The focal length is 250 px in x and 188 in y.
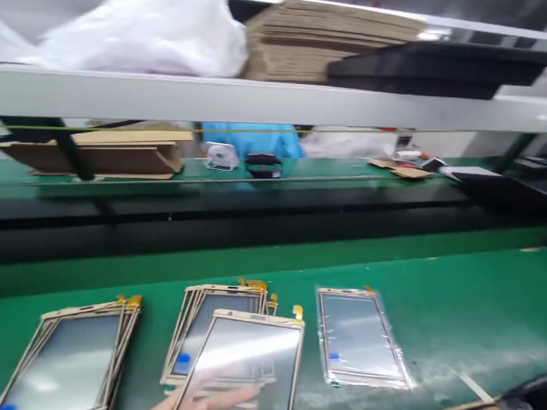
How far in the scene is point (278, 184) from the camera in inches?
46.69

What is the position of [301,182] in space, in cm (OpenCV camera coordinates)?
(14.2, -14.1, 123.2)

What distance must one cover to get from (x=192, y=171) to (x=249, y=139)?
38.3 centimetres

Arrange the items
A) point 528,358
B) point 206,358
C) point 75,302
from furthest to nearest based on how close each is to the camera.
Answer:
point 75,302, point 528,358, point 206,358

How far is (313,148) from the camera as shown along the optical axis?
210.8 cm

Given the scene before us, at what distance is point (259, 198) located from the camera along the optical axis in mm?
1183

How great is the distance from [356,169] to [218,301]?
1182 millimetres

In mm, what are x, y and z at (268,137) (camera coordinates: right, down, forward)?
(-25, -470, 1350)

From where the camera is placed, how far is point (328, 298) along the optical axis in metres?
0.49

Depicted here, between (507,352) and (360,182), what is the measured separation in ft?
3.36

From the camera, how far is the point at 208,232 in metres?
1.20

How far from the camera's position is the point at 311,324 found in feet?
1.40

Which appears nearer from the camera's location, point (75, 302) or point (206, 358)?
point (206, 358)

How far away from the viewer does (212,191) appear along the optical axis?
1138mm

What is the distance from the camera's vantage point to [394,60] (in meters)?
0.29

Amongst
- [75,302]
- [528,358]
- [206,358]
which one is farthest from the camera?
[75,302]

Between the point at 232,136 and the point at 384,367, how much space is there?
132.7 cm

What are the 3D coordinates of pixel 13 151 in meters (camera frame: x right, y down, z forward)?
(-0.954, -0.259, 0.922)

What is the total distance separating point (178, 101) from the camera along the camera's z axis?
11.53 inches

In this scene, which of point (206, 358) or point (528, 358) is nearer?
point (206, 358)

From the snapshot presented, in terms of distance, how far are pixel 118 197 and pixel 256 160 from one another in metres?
0.66

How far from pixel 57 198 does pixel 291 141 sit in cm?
121.8
